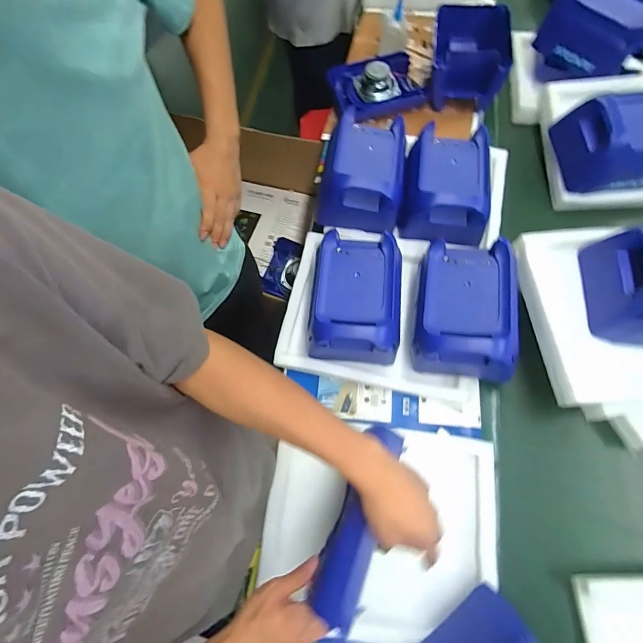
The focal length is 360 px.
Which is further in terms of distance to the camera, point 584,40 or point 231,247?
point 584,40

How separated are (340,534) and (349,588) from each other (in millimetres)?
68

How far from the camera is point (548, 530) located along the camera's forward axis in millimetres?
579

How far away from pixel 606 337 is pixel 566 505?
0.937ft

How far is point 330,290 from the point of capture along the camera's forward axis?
2.011ft

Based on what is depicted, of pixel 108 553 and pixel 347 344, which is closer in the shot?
pixel 108 553

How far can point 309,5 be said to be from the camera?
3.311ft

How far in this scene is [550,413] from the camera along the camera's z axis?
0.666m

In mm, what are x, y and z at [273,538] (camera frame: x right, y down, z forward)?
(-84, 377, 631)

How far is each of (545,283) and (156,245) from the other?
2.042 feet

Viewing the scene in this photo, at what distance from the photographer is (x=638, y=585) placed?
1.789 feet

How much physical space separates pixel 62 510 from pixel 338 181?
0.596 m

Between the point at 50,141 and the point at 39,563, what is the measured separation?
0.351m

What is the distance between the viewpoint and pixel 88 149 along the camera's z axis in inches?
14.45

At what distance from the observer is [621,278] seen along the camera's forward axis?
527mm

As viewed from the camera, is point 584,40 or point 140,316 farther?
point 584,40

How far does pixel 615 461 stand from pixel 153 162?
863 millimetres

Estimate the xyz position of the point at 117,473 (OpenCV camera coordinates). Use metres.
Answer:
(-0.148, 0.110, 0.264)

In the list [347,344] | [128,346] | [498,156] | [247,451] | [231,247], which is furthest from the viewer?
[498,156]

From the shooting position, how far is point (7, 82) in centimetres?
29.7

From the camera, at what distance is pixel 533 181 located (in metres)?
0.859

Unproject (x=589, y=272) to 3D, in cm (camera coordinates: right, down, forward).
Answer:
(45.2, -8.4, 58.9)

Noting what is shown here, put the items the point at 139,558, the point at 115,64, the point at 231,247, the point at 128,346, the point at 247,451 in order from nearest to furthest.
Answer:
the point at 128,346, the point at 139,558, the point at 115,64, the point at 247,451, the point at 231,247
